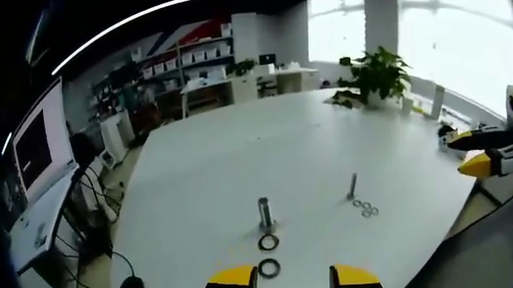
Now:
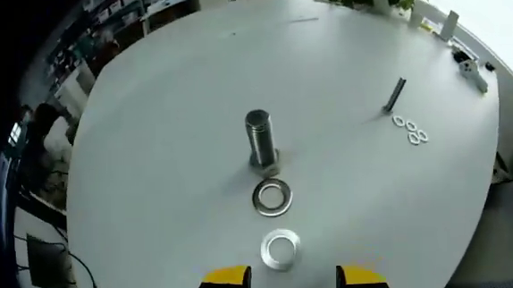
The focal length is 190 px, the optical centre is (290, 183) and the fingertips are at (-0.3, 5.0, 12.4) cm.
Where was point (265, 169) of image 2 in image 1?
[266, 229]
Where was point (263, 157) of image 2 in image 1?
[266, 223]
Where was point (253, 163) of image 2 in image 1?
[261, 225]
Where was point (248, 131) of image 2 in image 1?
[259, 208]
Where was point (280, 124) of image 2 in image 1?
[280, 204]
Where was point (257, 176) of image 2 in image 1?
[262, 232]
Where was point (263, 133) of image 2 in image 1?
[266, 210]
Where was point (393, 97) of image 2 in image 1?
[351, 187]
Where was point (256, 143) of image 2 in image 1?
[263, 215]
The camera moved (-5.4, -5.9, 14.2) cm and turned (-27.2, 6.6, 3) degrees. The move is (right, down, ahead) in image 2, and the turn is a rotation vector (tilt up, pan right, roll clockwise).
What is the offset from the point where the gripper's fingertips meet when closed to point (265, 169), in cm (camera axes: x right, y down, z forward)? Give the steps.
Same point in image 1: (266, 229)
Lens distortion: small
With the camera's turn undone = (266, 229) rotated by (27.2, -6.6, -3) degrees = (243, 139)
Parallax in y = 139 - 169 = -30 px
Pixels from centre = 139 - 183 = -44 px
Depth = (focal length * move down - pixels from centre * move ahead) / parallax = (190 * (-5.9) - (-44) * 14.2) / (-30) = (-1121 - (-624.8)) / (-30) = -496.2 / (-30) = 16.5 cm
Right of the camera = (x - centre x) * depth / focal length = (265 - 290) * 16.5 / 190 = -2.2 cm
Down from the camera = (y - centre y) * depth / focal length = (169 - 183) * 16.5 / 190 = -1.2 cm
From the fingertips = (right, down, depth) - fingertips = (-2.2, -1.2, 16.5) - (-0.3, 5.0, 12.4) = (-1.9, -6.2, 4.1) cm
If I closed now, would that point be between the fingertips? no
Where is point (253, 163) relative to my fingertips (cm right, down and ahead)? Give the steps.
Same point in image 1: (261, 225)
Lens distortion: too large to triangulate
Depth: about 17.6 cm
Right of the camera = (x - centre x) * depth / focal length = (253 - 290) * 17.6 / 190 = -3.4 cm
Down from the camera = (y - centre y) * depth / focal length = (163 - 183) * 17.6 / 190 = -1.9 cm
From the fingertips = (right, down, depth) - fingertips = (-3.4, -1.9, 17.6) - (-0.3, 5.0, 12.4) = (-3.1, -6.9, 5.2) cm
If I closed now, would that point be between the fingertips? no
